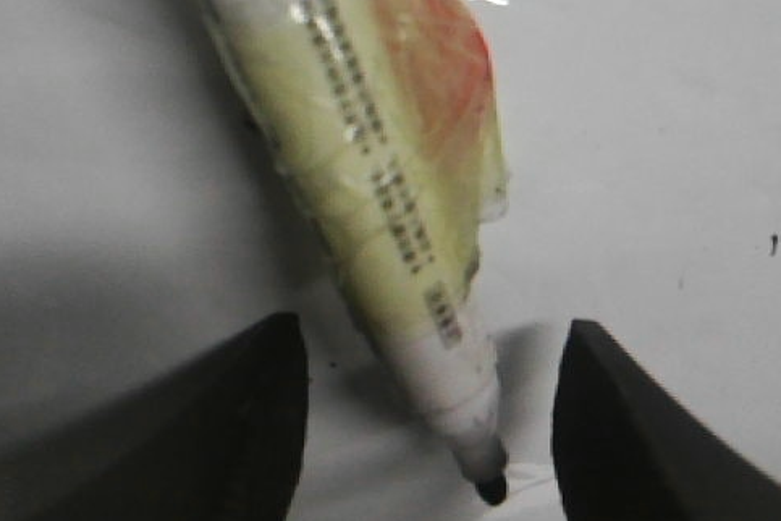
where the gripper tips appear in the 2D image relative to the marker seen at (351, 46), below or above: Below.
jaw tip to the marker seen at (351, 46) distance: 6cm.
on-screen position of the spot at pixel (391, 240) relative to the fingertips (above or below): Above.
